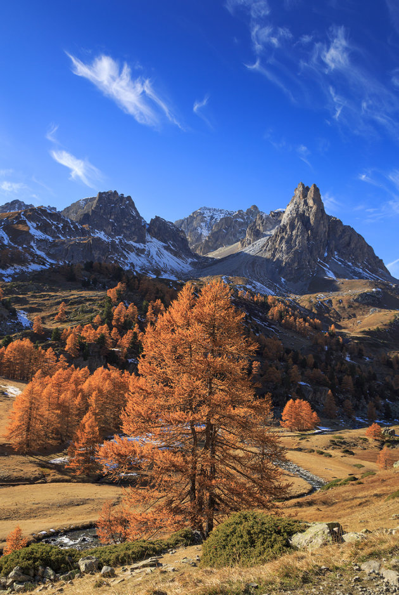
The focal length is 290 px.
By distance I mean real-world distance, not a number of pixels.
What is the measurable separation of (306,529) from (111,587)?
6003 millimetres

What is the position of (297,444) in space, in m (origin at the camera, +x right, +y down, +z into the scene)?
(23.00, 34.62, 68.44)

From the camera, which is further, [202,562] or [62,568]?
[62,568]

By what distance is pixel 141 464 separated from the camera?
12.9 m

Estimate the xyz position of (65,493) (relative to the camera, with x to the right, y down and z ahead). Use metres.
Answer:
(-15.52, 22.70, 33.72)

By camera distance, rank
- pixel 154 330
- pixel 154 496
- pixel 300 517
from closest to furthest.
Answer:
pixel 154 496
pixel 154 330
pixel 300 517

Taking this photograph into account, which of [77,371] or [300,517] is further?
[77,371]

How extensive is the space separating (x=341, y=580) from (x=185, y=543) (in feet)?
32.0

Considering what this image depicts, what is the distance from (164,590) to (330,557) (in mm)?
3933

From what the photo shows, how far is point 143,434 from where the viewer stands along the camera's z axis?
13.5 metres

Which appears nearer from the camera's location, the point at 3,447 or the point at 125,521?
the point at 125,521

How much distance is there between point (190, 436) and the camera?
46.2ft

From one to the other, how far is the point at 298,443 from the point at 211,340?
69.6m

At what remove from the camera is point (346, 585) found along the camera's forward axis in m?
5.56

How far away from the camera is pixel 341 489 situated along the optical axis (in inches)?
1361

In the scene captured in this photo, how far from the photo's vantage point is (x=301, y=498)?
3294 centimetres

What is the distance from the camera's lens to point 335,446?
6875 cm

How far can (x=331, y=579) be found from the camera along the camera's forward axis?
5.79 metres

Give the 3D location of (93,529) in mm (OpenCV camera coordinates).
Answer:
(-9970, 21756, 27359)

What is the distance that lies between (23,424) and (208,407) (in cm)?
4161

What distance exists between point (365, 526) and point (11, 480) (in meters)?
39.0

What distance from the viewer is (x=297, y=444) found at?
227 ft

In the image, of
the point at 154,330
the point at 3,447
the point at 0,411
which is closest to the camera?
the point at 154,330
